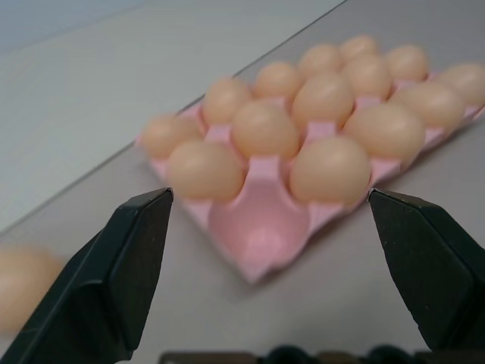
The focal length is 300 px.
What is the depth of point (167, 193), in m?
0.10
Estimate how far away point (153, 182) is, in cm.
21.6
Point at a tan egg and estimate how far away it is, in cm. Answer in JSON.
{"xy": [330, 171], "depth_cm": 14.3}
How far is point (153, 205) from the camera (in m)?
0.09
